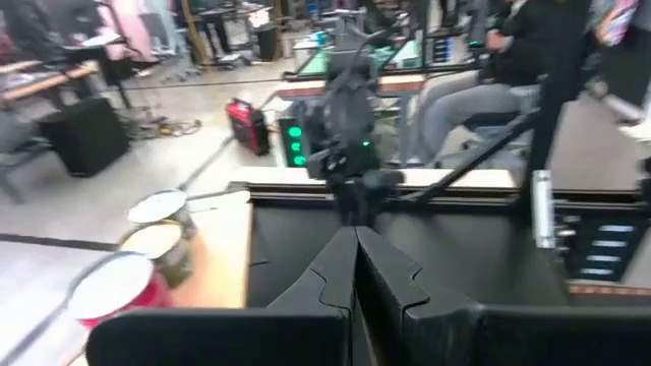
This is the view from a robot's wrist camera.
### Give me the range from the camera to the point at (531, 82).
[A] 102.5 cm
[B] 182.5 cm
[B]

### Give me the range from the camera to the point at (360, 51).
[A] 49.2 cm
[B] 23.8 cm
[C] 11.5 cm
[A]

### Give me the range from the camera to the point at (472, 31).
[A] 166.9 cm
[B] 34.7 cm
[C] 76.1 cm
[A]

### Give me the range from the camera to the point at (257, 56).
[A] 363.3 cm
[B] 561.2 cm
[B]

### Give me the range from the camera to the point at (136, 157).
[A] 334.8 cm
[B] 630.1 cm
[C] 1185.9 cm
[A]

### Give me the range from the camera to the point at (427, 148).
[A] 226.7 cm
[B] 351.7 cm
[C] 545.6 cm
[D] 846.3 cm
[A]

